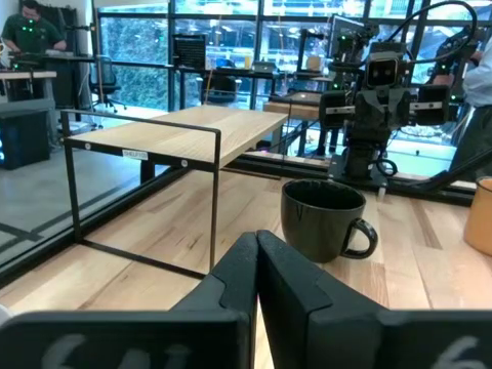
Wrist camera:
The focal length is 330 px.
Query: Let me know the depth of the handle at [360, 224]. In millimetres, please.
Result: About 417 millimetres.
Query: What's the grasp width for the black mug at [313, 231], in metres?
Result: About 0.104 metres.
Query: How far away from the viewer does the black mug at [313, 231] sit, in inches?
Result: About 16.4 inches.
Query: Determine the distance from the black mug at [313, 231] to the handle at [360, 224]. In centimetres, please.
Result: About 6.0 centimetres.
